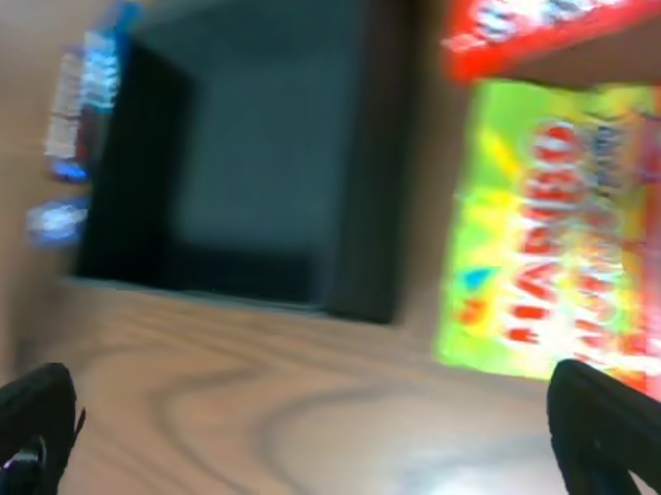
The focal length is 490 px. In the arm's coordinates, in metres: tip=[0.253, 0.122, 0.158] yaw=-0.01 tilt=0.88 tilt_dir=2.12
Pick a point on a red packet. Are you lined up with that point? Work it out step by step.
Red packet: pixel (538, 0)
Where the gripper would land if lowered vertically: (497, 380)
Error right in the picture ~ 0.043 m
Error up in the picture ~ 0.182 m
Picture right, in the arm's axes = (cos(yaw), sin(yaw)) = (cos(-0.01), sin(-0.01)) = (1.000, -0.010)
Picture up, in the arm's axes = (-sin(yaw), cos(yaw)) = (0.010, 1.000)
Move = error right * picture right + error up * picture up = 0.043 * (1.000, -0.010) + 0.182 * (0.010, 1.000) = (0.045, 0.182) m
Goal = tip + move = (0.253, 0.122) + (0.045, 0.182) = (0.298, 0.304) m
Distance to move = sqrt(0.045**2 + 0.182**2) = 0.187 m
Lined up (within 0.02 m)? 0.187 >= 0.02, so no
